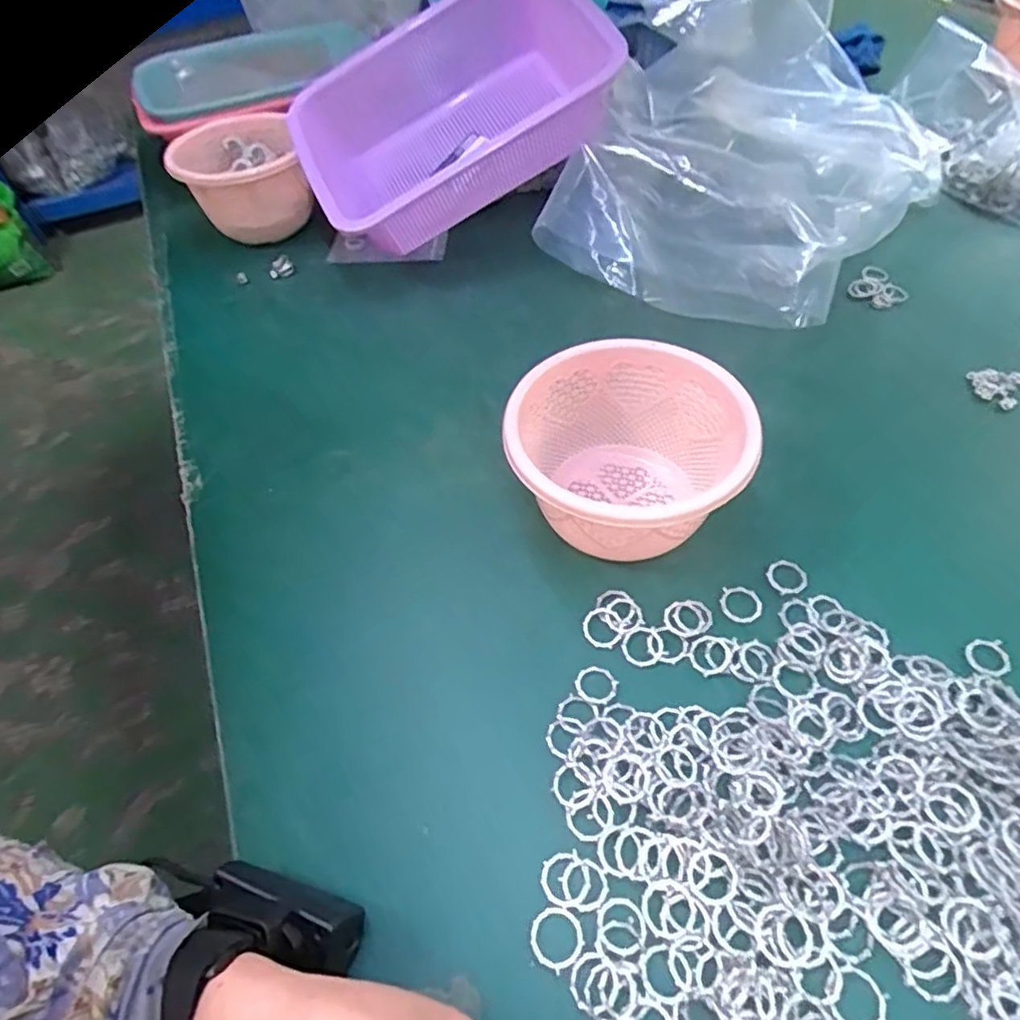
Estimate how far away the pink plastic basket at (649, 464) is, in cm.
41.2
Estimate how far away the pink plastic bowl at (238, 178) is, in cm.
63.0
